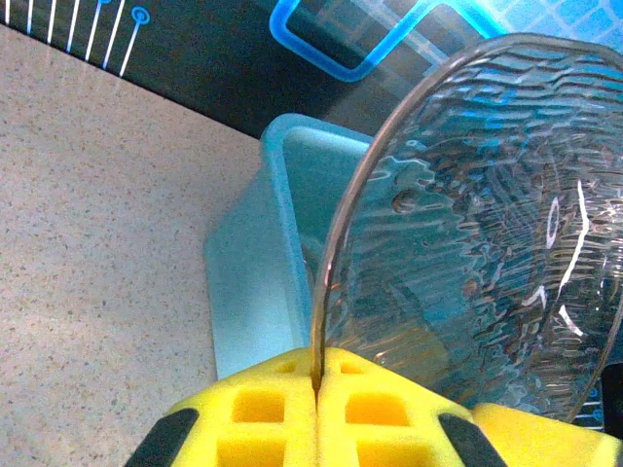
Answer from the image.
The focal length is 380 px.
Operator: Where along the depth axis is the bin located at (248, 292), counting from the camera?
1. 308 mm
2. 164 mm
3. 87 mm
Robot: 1.
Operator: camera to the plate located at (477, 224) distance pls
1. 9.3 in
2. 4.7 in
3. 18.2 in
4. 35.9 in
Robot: 2.
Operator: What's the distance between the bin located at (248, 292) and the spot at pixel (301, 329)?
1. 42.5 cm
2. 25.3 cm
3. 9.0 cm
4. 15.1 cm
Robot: 3.
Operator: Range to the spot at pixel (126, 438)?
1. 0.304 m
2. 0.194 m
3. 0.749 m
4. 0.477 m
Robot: 1.
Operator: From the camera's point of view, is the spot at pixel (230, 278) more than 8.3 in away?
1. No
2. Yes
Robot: 2.
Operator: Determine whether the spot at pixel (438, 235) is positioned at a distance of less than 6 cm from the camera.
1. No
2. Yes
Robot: 1.
